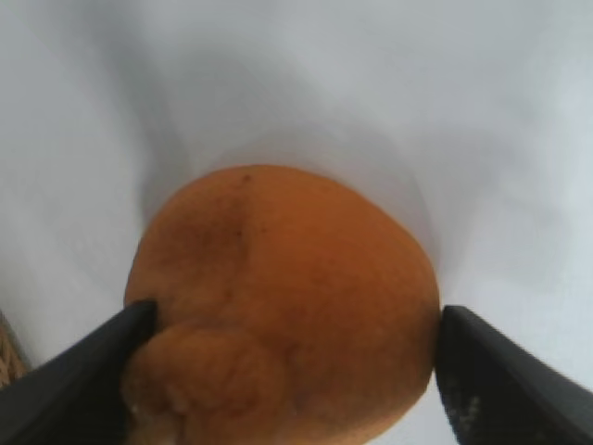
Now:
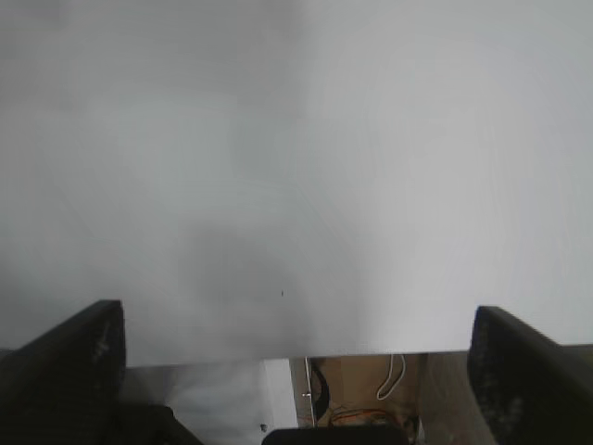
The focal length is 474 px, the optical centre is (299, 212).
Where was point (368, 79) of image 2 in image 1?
out of view
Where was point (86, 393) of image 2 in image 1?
on the gripper
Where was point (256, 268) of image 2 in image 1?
out of view
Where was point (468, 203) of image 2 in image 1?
out of view
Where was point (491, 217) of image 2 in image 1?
out of view
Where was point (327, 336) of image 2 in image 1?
out of view
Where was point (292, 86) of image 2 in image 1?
out of view
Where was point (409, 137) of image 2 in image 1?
out of view
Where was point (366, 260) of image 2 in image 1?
out of view
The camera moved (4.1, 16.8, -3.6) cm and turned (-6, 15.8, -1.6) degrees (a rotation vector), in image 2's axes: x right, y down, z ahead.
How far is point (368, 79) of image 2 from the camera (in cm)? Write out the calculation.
Same point in image 1: out of view, so can't triangulate
Depth ≈ 23.1 cm
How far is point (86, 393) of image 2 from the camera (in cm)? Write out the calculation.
Same point in image 1: it moves with the camera, so can't triangulate
Depth ≈ 10.1 cm
